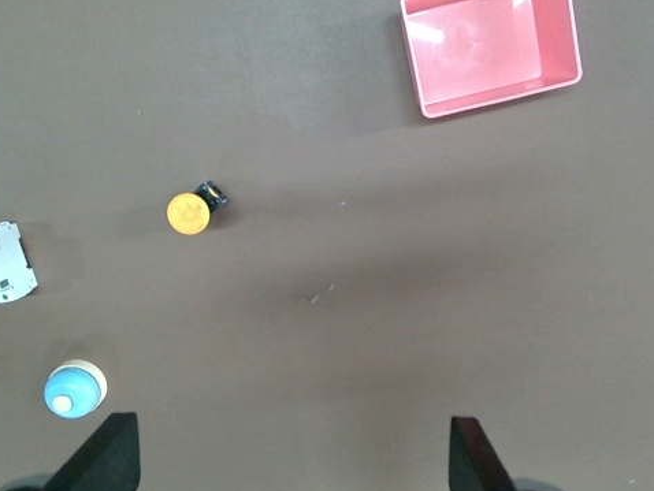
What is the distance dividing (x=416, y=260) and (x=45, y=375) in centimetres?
44.9

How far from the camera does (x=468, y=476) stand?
5.12 inches

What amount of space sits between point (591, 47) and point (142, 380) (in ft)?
1.99

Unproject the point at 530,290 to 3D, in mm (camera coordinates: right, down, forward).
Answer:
(226, 50, 586)

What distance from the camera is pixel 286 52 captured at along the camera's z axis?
527 mm

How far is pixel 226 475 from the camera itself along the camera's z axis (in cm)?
65.2

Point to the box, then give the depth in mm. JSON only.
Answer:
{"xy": [490, 33], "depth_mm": 519}

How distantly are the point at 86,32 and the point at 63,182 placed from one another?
6.16 inches

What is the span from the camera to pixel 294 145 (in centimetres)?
55.0

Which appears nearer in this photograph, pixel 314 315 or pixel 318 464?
pixel 314 315

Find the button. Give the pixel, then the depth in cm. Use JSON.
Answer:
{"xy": [189, 209], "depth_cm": 48.9}

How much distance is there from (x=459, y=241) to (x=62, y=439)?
52.6 centimetres

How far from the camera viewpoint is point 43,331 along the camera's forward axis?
1.992 ft

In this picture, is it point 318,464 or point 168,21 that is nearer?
point 168,21

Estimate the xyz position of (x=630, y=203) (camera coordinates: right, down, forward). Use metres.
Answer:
(0.325, -0.046, 0.559)

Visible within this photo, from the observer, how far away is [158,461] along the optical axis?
649mm

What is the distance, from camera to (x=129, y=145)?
1.813ft

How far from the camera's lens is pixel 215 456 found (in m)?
0.65

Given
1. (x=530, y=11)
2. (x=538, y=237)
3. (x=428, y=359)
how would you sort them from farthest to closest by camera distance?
(x=428, y=359)
(x=538, y=237)
(x=530, y=11)
